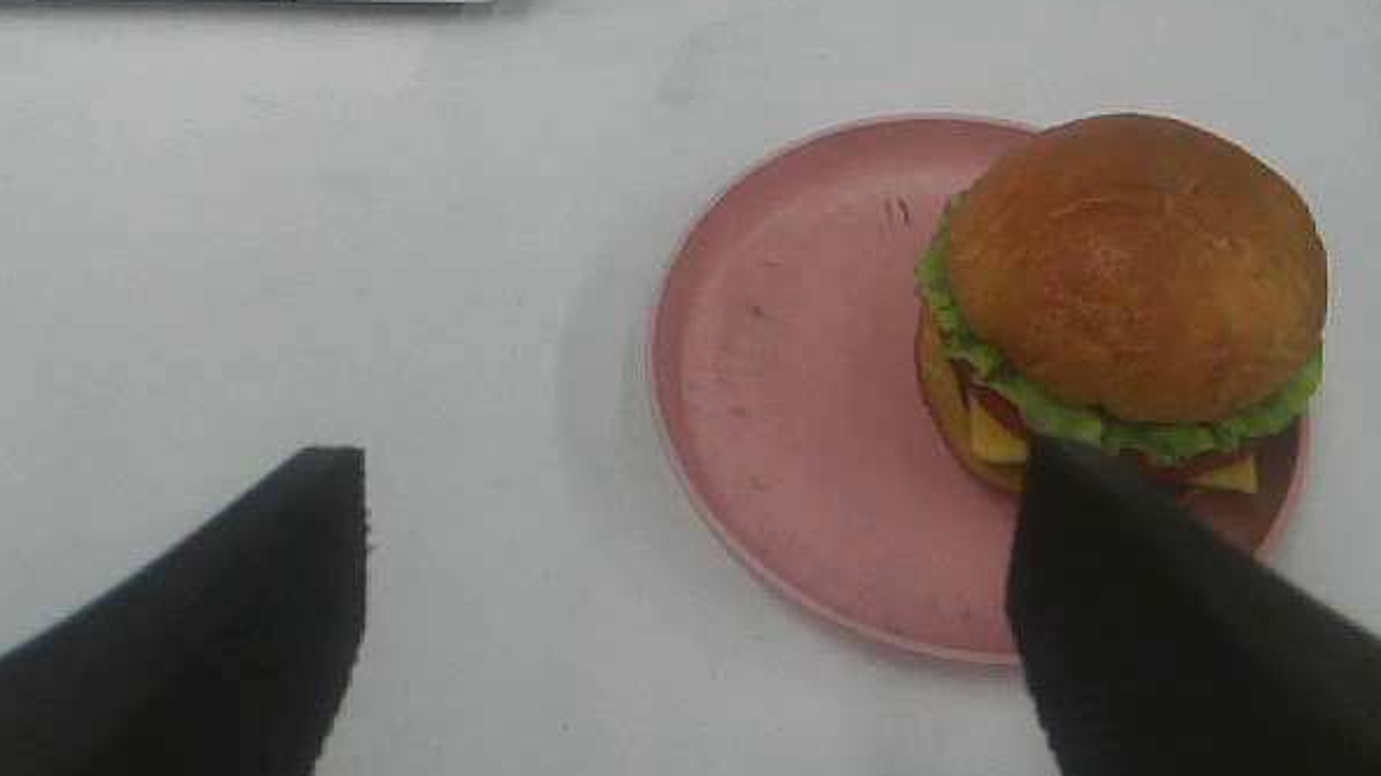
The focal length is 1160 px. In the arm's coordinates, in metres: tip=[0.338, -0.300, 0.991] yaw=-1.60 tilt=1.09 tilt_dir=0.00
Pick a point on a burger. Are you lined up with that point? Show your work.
Burger: at (1125, 305)
Where the gripper would land if it went straight down: below the image
Gap right in the image ≈ 0.113 m
Gap up in the image ≈ 0.132 m
Image right, in the arm's axes = (cos(yaw), sin(yaw)) = (cos(-1.60), sin(-1.60)) = (-0.029, -1.000)
Image up, in the arm's axes = (-sin(yaw), cos(yaw)) = (1.000, -0.029)
Move = gap right × image right + gap up × image up = 0.113 × (-0.029, -1.000) + 0.132 × (1.000, -0.029) = (0.129, -0.117) m
Goal = tip + move = (0.338, -0.300) + (0.129, -0.117) = (0.467, -0.417) m
Length of the move = √(0.129² + (-0.117)²) = 0.174 m
Lined up (within 0.02 m)? 0.174 ≥ 0.02, so no
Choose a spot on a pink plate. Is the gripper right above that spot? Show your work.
Pink plate: at (809, 384)
Where the gripper would land if it went straight down: below the image
Gap right in the image ≈ 0.037 m
Gap up in the image ≈ 0.168 m
Image right, in the arm's axes = (cos(yaw), sin(yaw)) = (cos(-1.60), sin(-1.60)) = (-0.029, -1.000)
Image up, in the arm's axes = (-sin(yaw), cos(yaw)) = (1.000, -0.029)
Move = gap right × image right + gap up × image up = 0.037 × (-0.029, -1.000) + 0.168 × (1.000, -0.029) = (0.167, -0.042) m
Goal = tip + move = (0.338, -0.300) + (0.167, -0.042) = (0.505, -0.342) m
Length of the move = √(0.167² + (-0.042)²) = 0.172 m
Lined up (within 0.02 m)? 0.172 ≥ 0.02, so no
